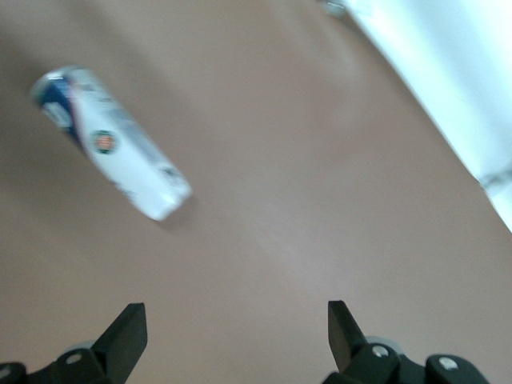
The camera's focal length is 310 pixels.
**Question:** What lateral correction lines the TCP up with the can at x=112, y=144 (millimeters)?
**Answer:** 173 mm left

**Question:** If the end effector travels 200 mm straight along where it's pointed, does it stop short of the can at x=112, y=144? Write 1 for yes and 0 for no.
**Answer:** 1

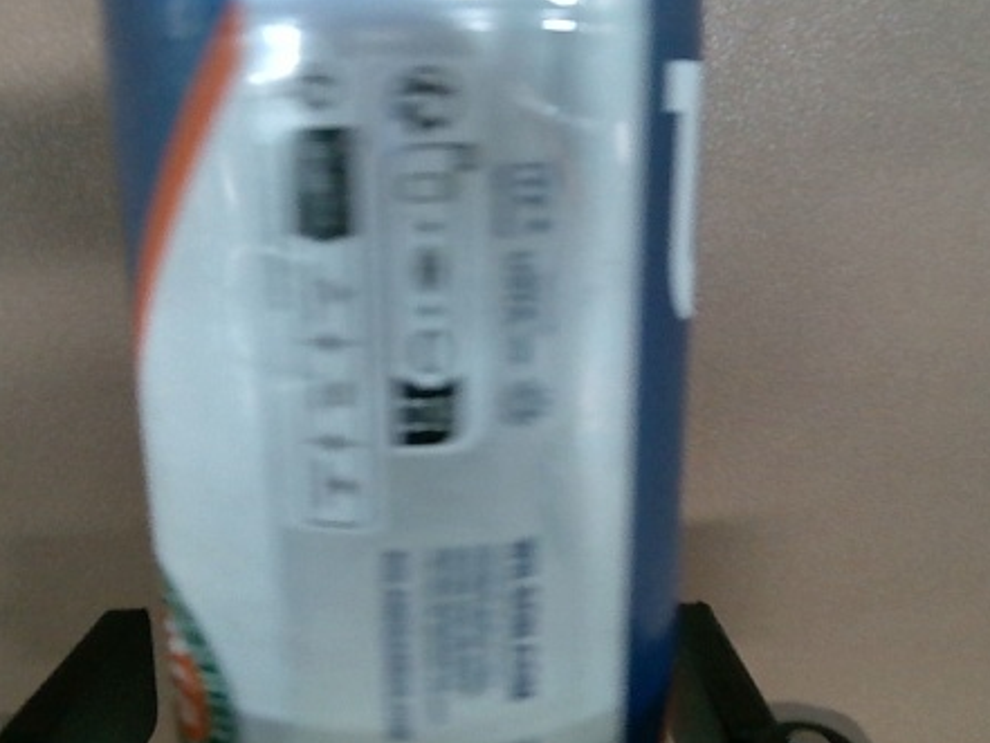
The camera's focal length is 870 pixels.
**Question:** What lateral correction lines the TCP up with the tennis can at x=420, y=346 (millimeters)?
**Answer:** 5 mm right

